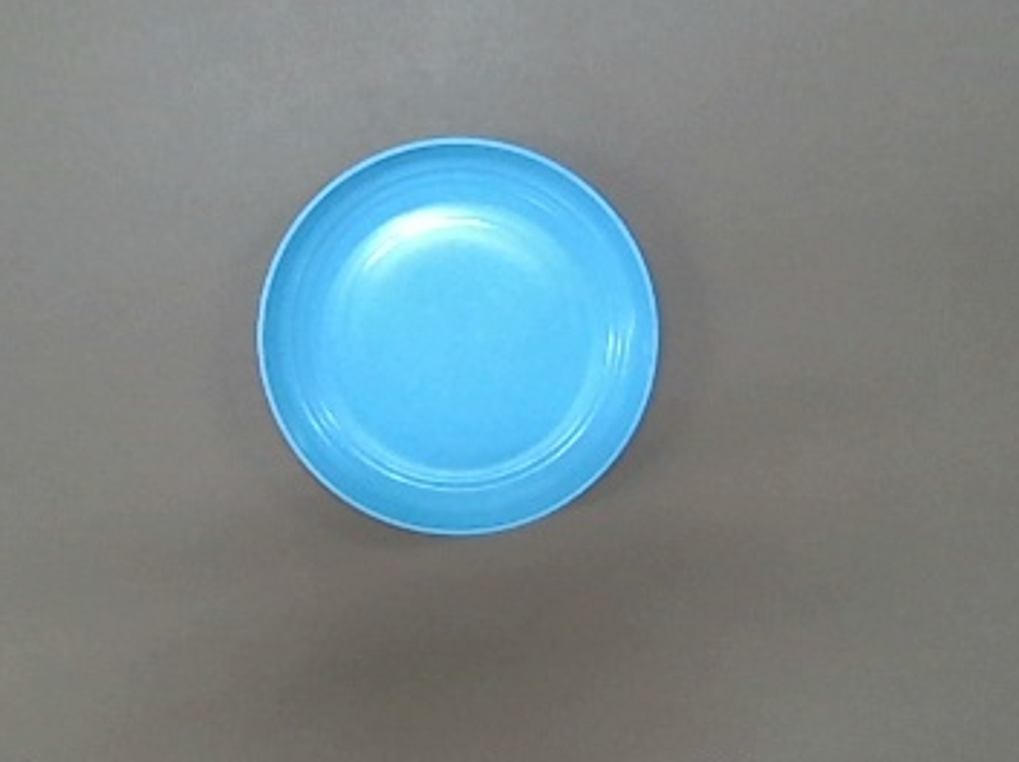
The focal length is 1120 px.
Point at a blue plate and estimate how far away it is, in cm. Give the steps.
Position in the image: (454, 304)
Edges: (258, 336), (656, 336)
Size in the image = 656 − 258 = 398 px
Real size ≈ 19.6 cm
Distance from the camera = focal length × real size ÷ size in the image = 1120 × 19.6 ÷ 398 = 55.2 cm
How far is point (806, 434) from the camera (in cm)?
58.3
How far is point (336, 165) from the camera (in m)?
0.563
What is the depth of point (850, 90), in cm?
56.0
